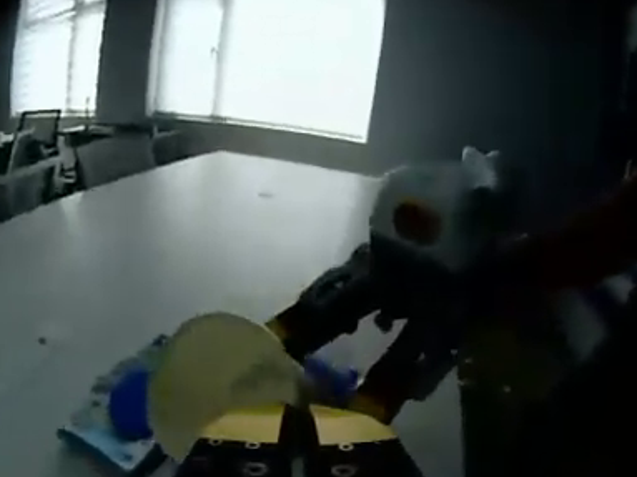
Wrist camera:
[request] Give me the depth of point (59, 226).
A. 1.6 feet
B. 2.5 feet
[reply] B. 2.5 feet
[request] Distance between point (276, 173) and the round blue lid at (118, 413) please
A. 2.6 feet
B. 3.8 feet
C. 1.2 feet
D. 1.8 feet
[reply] B. 3.8 feet
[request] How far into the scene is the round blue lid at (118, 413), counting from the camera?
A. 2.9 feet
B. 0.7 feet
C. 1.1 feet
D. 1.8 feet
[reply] C. 1.1 feet
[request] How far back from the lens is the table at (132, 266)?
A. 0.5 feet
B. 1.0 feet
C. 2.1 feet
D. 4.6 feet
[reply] C. 2.1 feet
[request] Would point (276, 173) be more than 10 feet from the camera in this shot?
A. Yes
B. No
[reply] B. No
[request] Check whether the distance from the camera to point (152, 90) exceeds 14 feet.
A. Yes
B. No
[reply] B. No
